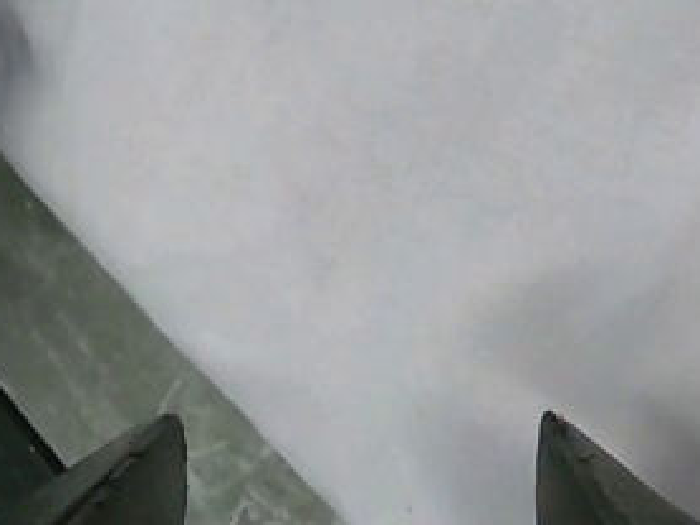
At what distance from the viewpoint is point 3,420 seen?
1.251 ft

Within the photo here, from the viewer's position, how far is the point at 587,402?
166 millimetres

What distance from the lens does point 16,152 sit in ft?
0.896

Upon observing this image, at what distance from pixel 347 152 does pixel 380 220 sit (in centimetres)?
1.6

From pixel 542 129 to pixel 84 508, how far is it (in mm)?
105

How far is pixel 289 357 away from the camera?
21.0 cm

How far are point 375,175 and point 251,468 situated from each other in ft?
0.415

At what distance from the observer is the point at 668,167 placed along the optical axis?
159mm

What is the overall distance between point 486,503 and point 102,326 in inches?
7.18

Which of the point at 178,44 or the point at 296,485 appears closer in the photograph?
the point at 178,44

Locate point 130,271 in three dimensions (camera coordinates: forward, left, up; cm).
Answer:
(24.7, 5.4, -0.2)

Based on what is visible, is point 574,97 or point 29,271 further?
point 29,271

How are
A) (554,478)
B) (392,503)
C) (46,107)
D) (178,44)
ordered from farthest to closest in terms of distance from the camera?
(46,107), (178,44), (392,503), (554,478)

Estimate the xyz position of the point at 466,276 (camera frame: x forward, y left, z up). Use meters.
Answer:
(0.182, -0.021, -0.003)

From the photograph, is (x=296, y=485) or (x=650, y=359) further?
(x=296, y=485)

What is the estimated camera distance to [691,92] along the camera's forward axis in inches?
6.15

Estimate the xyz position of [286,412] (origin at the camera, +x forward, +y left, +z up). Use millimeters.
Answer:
(213, 13, -32)

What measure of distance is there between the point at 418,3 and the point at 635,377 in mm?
81

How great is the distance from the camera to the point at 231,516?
301 millimetres

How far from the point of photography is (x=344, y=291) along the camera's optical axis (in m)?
0.199

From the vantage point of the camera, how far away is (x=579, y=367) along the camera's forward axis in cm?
16.7

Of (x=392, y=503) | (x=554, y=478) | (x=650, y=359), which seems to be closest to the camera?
(x=554, y=478)

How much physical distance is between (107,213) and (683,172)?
14.6 cm
